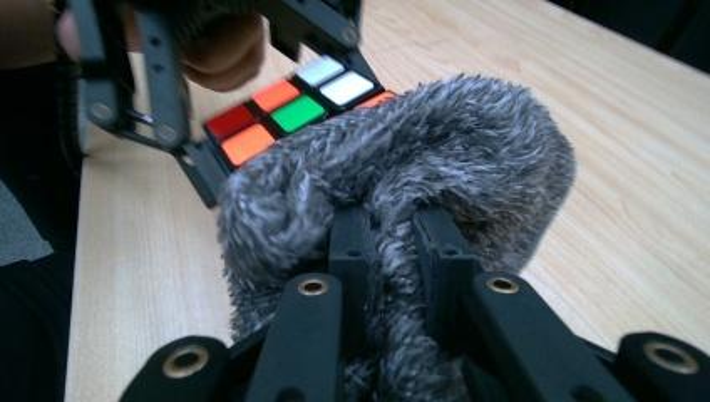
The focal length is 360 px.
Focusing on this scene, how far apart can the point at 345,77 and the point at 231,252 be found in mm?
83

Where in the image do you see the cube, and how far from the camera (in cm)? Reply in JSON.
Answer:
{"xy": [292, 104], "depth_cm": 13.3}

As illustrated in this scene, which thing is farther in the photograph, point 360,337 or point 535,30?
point 535,30

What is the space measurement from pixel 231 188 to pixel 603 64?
1.527ft

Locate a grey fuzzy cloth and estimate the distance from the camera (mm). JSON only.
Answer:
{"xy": [402, 158], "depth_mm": 97}

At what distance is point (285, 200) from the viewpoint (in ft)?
0.287

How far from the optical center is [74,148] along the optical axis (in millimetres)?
277

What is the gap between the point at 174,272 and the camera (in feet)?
0.708

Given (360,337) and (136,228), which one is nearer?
(360,337)

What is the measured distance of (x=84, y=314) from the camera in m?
0.198

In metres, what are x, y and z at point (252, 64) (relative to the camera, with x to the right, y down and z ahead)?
(-0.054, -0.073, 0.192)

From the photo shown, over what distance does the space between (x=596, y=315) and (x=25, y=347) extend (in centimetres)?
35.8

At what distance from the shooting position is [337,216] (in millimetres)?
90

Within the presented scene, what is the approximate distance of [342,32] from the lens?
0.142 metres

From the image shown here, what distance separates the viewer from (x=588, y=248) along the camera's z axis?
233mm

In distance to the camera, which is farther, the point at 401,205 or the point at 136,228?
the point at 136,228

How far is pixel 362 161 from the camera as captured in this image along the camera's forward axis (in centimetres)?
9.3

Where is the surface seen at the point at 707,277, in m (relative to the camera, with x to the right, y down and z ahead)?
(0.215, 0.046, 0.219)

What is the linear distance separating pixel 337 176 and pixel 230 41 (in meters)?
0.118
